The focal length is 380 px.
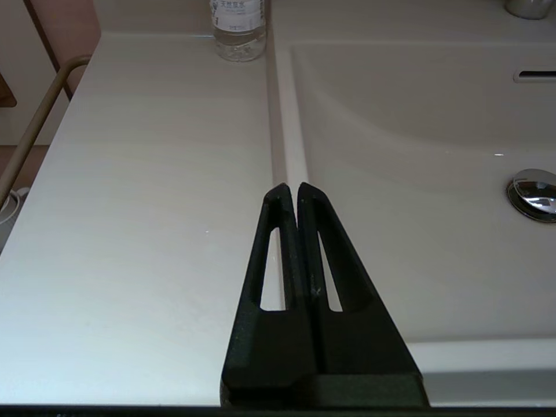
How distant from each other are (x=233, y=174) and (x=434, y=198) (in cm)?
23.9

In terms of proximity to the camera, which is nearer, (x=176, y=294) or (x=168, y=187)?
(x=176, y=294)

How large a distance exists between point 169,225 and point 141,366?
11.7 centimetres

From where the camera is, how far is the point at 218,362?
9.62 inches

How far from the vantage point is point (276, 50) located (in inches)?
15.99

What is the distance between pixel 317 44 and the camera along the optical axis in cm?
41.7

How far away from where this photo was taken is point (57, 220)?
0.308 meters

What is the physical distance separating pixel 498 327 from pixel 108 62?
1.728 ft

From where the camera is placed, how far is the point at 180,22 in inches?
20.09

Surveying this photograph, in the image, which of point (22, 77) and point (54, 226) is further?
point (22, 77)

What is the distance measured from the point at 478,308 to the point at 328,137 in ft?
0.769

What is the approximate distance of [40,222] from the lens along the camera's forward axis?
0.305 meters

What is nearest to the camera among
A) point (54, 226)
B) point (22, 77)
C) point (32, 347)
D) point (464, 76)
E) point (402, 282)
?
point (32, 347)

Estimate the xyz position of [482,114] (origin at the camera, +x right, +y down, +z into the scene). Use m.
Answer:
(0.252, -0.117, 0.476)

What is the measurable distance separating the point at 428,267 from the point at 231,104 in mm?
276

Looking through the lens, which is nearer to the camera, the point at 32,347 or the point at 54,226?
the point at 32,347

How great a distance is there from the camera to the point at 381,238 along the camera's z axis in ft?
1.299

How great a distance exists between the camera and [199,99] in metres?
0.433

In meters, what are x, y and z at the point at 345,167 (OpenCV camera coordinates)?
(0.076, -0.047, 0.434)

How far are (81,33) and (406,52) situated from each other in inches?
17.62

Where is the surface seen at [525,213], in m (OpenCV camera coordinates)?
(0.281, 0.006, 0.438)

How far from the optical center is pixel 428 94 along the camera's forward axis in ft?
1.503

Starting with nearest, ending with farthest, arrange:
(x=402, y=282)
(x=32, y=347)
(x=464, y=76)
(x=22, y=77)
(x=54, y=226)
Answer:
(x=32, y=347), (x=54, y=226), (x=402, y=282), (x=464, y=76), (x=22, y=77)
